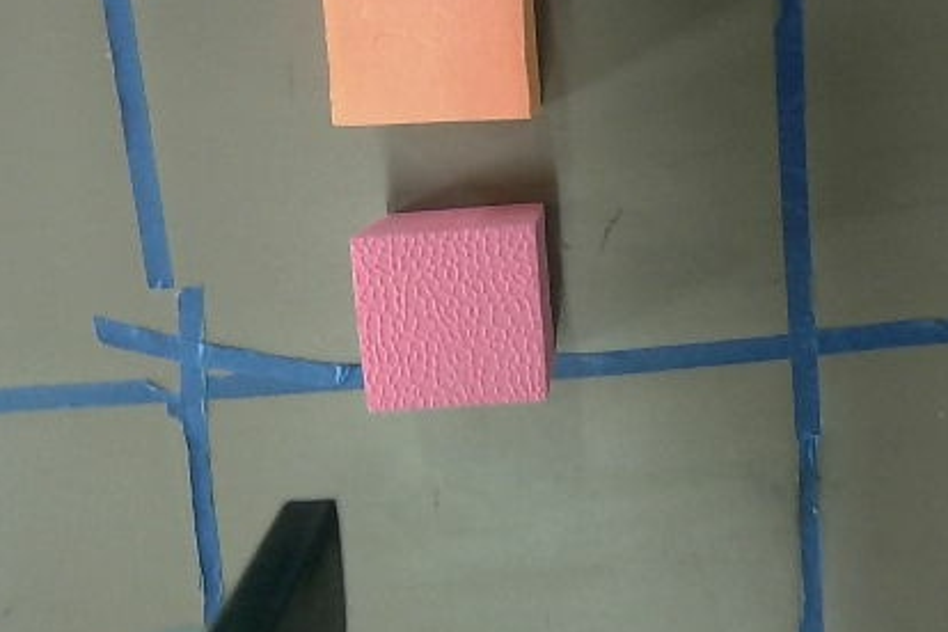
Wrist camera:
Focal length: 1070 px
Operator: End effector frame, image vertical: up or down toward the orange block at pixel (427, 3)?
Robot: up
Operator: Tell me the sideways distance I'd have to cover to line up with the orange block at pixel (427, 3). Report lengths in centimetres. No need to be exact. Positive means left.
Robot: 6
Operator: The orange block at pixel (427, 3) — how far ahead of the fingertips along the approach axis (centimetres)? No need to be exact.
Robot: 18
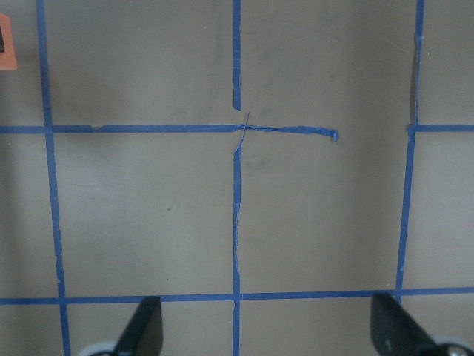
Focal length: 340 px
Operator: End effector frame, image vertical: up or down toward the orange block at pixel (7, 57)?
Robot: up
Operator: Tell me the sideways distance I'd have to cover to line up with the orange block at pixel (7, 57). Report lengths in centimetres. No need to be exact. Use signs: + is left.
Robot: 27
Operator: The orange block at pixel (7, 57) — how far ahead of the fingertips along the approach axis (centimetres)? No need to be exact.
Robot: 23
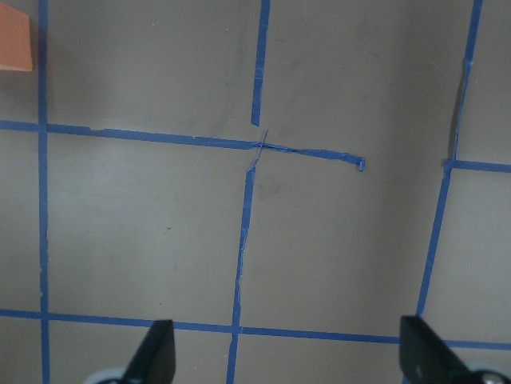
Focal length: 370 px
Operator: End effector frame, image vertical: up or down toward the orange block at pixel (14, 23)?
Robot: up
Operator: Tell me the sideways distance I'd have to cover to line up with the orange block at pixel (14, 23). Report lengths in centimetres. No need to be exact. Use signs: + is left.
Robot: 26
Operator: The orange block at pixel (14, 23) — how far ahead of the fingertips along the approach axis (centimetres)? No need to be exact.
Robot: 23
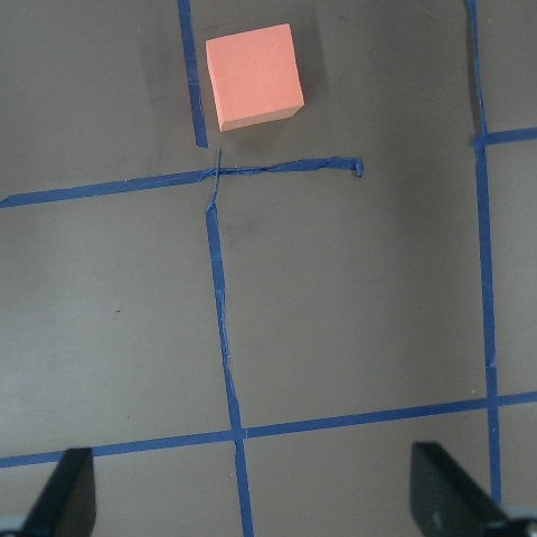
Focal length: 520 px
Operator: End effector frame, image vertical: up or down toward the orange block at pixel (251, 64)?
Robot: up
Operator: The orange block at pixel (251, 64) — how far ahead of the fingertips along the approach axis (centimetres)? No need to be exact.
Robot: 23
